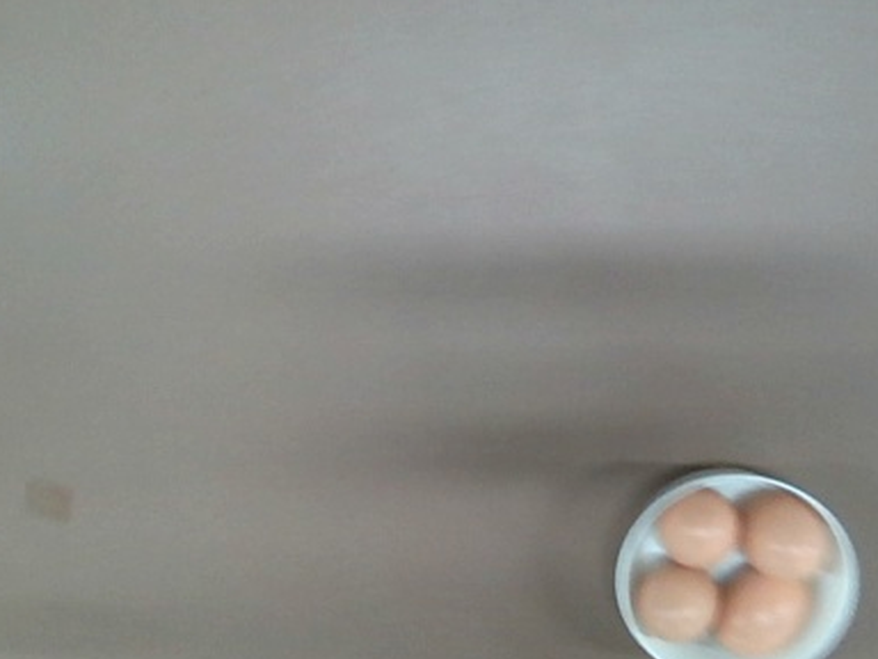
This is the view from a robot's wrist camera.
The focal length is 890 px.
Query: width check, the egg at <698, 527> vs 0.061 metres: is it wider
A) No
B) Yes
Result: A
